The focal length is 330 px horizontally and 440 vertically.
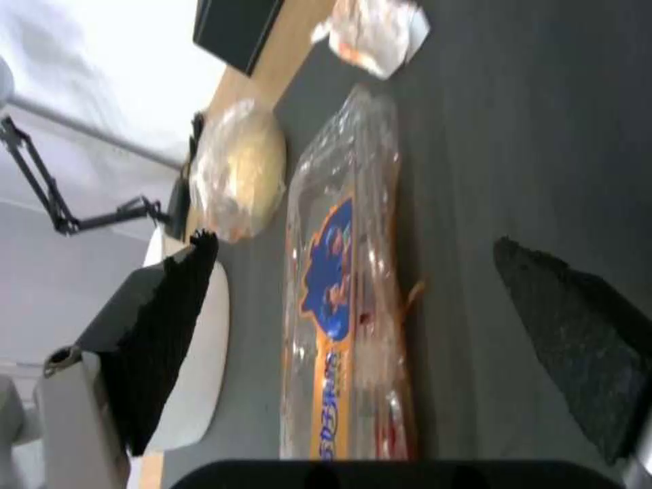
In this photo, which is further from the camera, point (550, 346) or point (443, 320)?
point (443, 320)

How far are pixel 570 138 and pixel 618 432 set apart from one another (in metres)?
0.099

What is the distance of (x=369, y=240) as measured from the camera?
0.197 meters

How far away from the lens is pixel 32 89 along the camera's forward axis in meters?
0.767

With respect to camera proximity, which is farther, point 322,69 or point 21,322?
point 21,322

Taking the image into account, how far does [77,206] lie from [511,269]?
3.981 feet

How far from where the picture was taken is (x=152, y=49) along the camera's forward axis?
69.7 centimetres

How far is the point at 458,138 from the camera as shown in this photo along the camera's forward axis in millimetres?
182

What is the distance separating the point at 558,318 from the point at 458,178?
0.098 meters

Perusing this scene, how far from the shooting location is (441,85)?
19.7 centimetres

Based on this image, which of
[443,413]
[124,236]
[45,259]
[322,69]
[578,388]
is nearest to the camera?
[578,388]

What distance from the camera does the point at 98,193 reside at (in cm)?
98.6

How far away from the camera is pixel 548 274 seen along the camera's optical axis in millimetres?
93

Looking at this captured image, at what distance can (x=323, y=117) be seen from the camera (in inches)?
12.32

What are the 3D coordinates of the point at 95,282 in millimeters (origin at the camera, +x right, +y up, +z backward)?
(-784, -103, -1114)

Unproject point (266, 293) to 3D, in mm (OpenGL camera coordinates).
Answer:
(-63, -40, -350)

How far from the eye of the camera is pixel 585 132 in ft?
0.437

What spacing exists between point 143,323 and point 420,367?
0.141 metres

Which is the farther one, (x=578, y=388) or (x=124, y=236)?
(x=124, y=236)

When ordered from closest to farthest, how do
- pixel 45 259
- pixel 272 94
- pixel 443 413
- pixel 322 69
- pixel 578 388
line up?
pixel 578 388 < pixel 443 413 < pixel 322 69 < pixel 272 94 < pixel 45 259

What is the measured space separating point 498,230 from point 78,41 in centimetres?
84.9

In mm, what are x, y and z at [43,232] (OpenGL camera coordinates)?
(-920, 24, -1068)

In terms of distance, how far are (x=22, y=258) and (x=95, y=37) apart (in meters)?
0.667
